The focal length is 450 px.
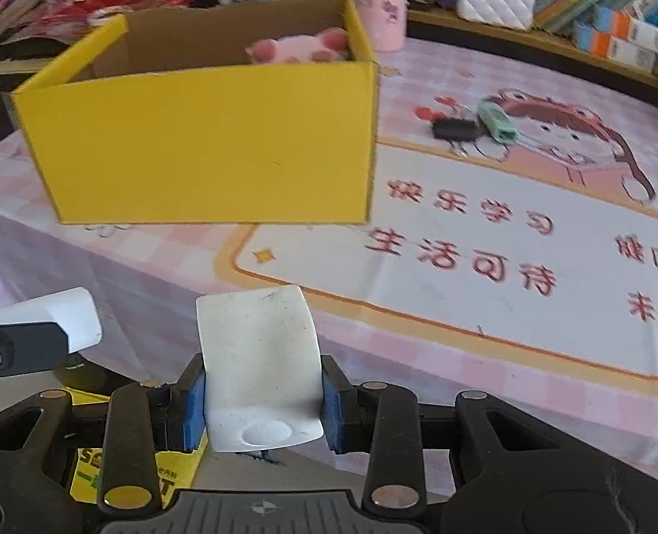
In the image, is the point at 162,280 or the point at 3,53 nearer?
the point at 162,280

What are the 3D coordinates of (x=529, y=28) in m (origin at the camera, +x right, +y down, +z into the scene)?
(0.346, -0.383, 0.623)

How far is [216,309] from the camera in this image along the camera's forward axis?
0.469 feet

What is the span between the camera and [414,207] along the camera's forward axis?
1.137 ft

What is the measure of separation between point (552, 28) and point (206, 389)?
802 mm

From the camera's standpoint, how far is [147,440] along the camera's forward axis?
0.229ft

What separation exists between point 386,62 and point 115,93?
1.418 ft

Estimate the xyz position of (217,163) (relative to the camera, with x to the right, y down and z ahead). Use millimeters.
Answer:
(-72, -68, 287)

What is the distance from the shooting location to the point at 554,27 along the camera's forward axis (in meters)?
0.635

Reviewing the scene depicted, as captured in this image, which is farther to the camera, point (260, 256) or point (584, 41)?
point (584, 41)

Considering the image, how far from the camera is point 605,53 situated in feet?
1.928

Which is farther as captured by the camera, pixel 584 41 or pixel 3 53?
pixel 3 53

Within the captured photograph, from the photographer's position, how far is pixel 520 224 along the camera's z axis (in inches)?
13.25

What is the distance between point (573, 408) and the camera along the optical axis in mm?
225

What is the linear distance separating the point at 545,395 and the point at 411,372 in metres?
0.082

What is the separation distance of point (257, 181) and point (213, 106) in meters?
0.062

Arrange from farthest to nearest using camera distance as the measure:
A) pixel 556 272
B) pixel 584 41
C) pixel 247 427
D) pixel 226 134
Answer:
pixel 584 41 > pixel 556 272 > pixel 226 134 > pixel 247 427

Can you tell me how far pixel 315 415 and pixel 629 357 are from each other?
0.238m

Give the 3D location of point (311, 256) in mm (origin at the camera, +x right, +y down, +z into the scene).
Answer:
(-11, -7, 304)

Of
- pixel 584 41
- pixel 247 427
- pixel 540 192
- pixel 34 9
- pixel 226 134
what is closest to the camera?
pixel 247 427

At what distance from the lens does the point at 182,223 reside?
325 millimetres

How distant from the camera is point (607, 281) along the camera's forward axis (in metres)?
0.294

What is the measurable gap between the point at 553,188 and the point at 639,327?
6.17 inches
